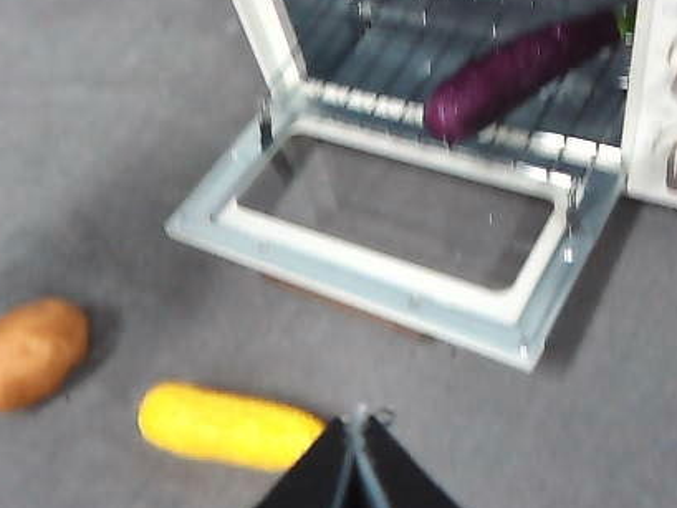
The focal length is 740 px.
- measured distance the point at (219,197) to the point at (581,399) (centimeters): 29.3
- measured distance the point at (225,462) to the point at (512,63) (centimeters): 31.2
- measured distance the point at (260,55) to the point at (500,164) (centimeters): 21.0
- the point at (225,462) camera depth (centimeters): 48.4
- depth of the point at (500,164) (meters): 0.519
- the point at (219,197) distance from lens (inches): 22.1
